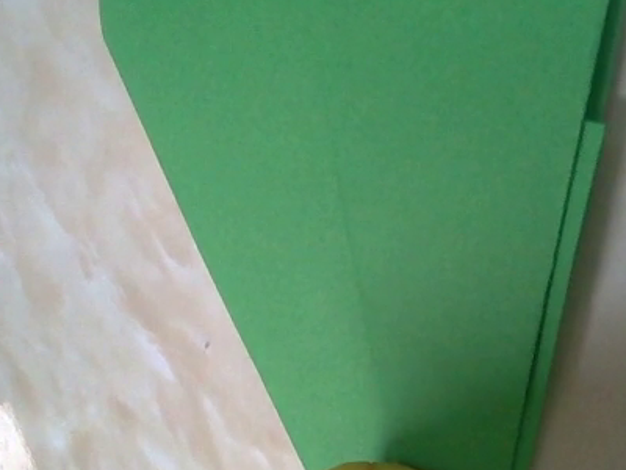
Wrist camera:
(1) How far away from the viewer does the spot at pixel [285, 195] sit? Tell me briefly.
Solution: Somewhere near 9.4 cm.
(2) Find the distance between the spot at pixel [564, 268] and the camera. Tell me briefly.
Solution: I'd estimate 6.7 cm.
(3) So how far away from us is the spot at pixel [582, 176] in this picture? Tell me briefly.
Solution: Estimated at 6.4 cm.
